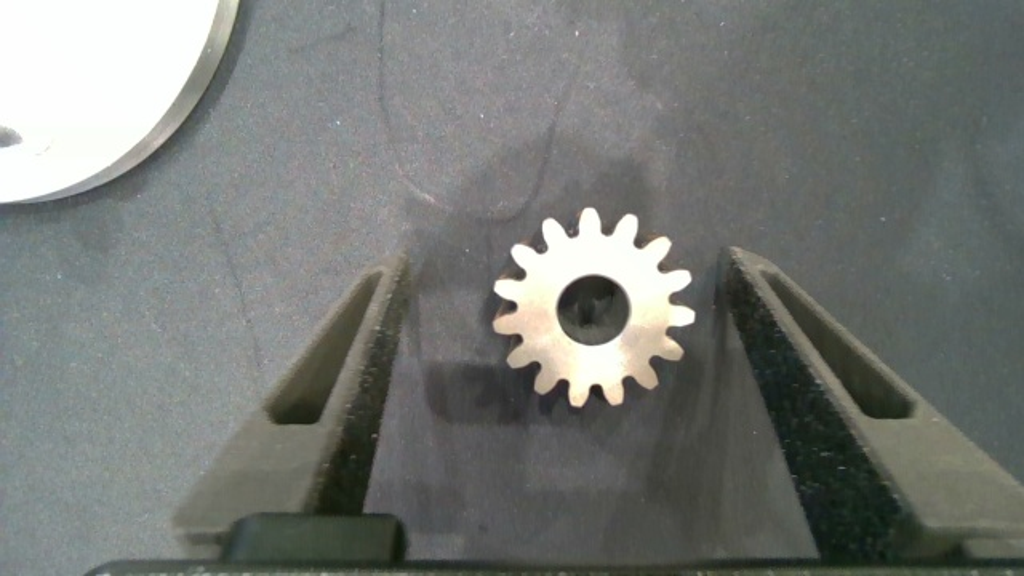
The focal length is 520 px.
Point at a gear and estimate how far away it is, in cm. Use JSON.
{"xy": [592, 317], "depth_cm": 13.0}
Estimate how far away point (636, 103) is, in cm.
12.3
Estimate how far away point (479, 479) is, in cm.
14.0
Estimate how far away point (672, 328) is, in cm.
13.1
